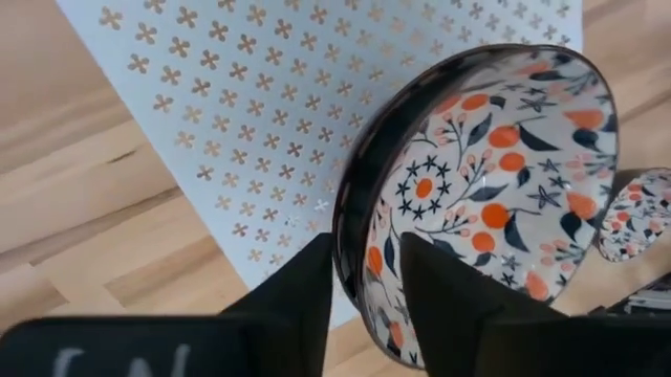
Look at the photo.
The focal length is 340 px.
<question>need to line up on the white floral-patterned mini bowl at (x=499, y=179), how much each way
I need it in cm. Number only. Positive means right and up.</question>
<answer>(6.7, 0.5)</answer>
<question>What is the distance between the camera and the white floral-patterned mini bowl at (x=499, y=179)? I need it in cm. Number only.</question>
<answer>16.3</answer>
